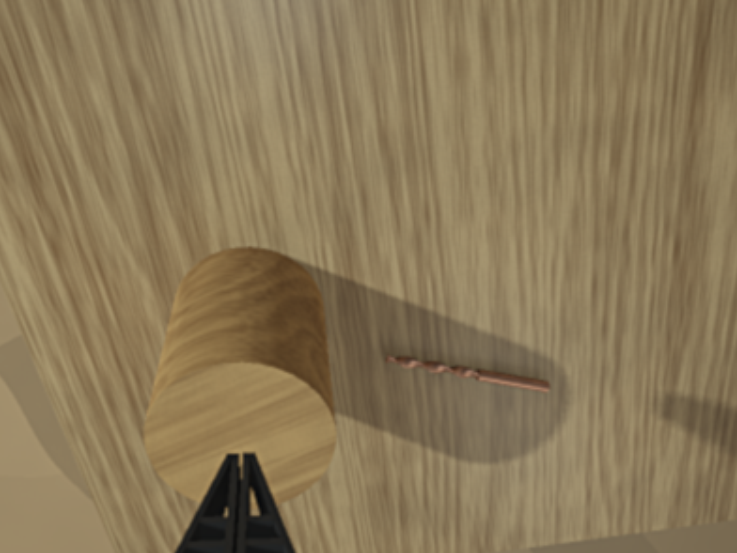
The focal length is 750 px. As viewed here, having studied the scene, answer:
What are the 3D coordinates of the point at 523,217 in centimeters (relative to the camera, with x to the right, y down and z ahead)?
(5.4, -2.1, 26.7)

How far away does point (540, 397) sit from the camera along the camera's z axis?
30.7 cm

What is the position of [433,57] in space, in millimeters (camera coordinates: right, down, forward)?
(20, -68, 236)

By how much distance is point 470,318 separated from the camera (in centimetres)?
28.5

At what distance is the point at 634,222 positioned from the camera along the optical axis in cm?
27.2

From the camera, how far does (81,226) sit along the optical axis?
25.0 cm

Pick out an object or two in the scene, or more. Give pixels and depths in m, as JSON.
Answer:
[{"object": "cylinder", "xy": [243, 377], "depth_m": 0.202}]

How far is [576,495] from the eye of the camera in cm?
33.6

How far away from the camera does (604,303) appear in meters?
0.288

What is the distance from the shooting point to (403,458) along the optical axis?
1.037 feet

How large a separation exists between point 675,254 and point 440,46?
0.118 m

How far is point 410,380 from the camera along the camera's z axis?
0.297 m
